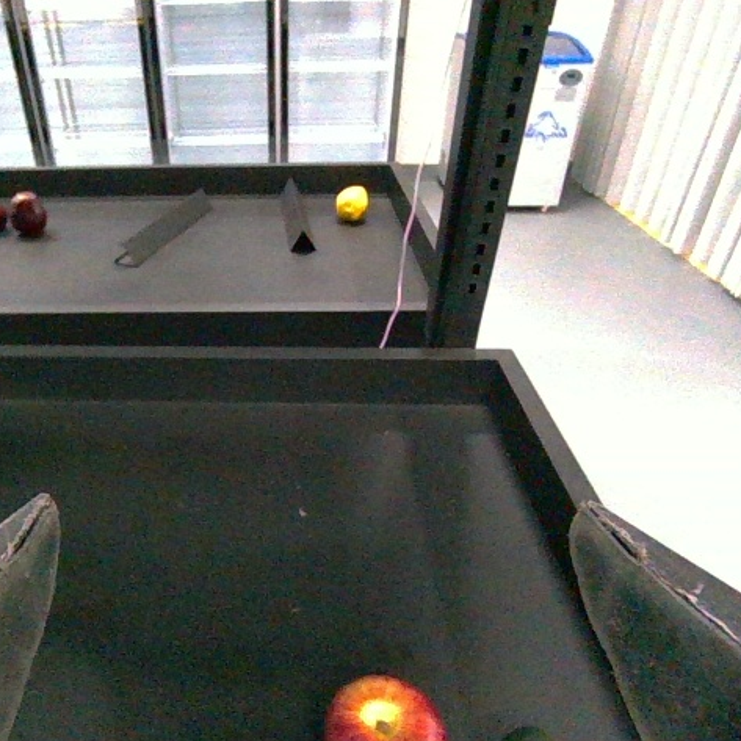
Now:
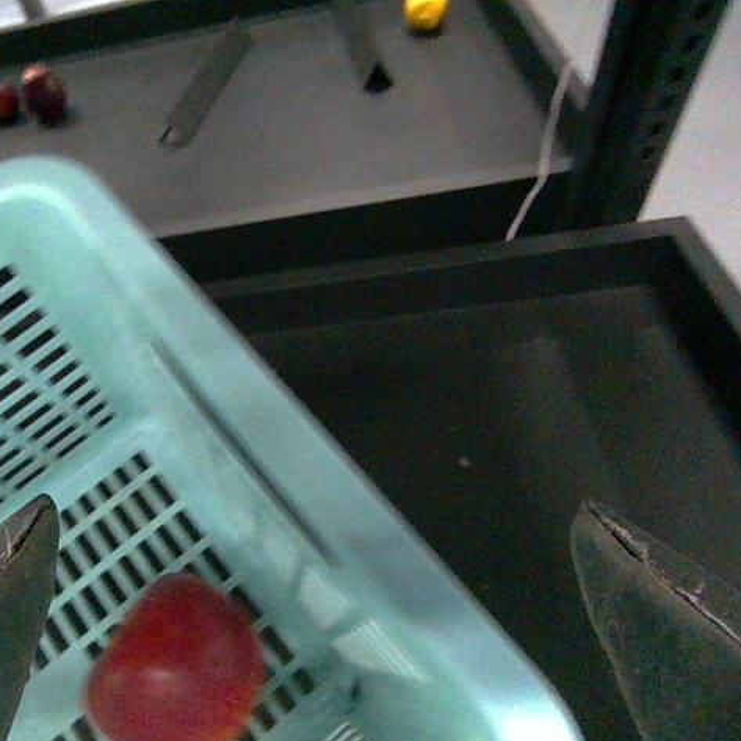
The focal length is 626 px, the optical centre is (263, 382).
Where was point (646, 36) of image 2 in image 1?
[464, 203]
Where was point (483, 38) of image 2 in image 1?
[392, 232]
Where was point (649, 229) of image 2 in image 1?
[480, 354]
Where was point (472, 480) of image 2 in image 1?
[308, 525]
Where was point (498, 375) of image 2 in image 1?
[349, 452]
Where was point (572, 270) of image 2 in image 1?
[421, 380]
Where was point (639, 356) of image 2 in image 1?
[468, 452]
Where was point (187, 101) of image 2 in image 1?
[146, 237]
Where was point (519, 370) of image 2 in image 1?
[367, 451]
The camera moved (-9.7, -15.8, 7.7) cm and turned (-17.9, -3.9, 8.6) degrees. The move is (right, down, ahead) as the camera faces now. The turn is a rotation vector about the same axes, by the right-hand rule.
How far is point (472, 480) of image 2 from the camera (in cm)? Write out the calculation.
Match in image 1: (308, 525)
Lens distortion: small
With the camera's turn undone = (308, 525) rotated by (17.9, 3.9, -8.6) degrees = (356, 316)
Shift in y = 316 - 480 = -164 px
Pixels from centre = 316 - 382 = -66 px
Depth = (focal length * move down - pixels from centre * move ahead) / shift = (626 * (-15.8) - (-66) * 7.7) / (-164) = (-9890.8 - (-508.2)) / (-164) = -9382.6 / (-164) = 57.2 cm
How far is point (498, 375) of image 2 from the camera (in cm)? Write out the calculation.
Match in image 1: (349, 452)
Lens distortion: small
With the camera's turn undone = (349, 452) rotated by (17.9, 3.9, -8.6) degrees = (390, 237)
Shift in y = 237 - 375 = -138 px
Pixels from centre = 237 - 382 = -145 px
Depth = (focal length * move down - pixels from centre * move ahead) / shift = (626 * (-15.8) - (-145) * 7.7) / (-138) = (-9890.8 - (-1116.5)) / (-138) = -8774.3 / (-138) = 63.6 cm
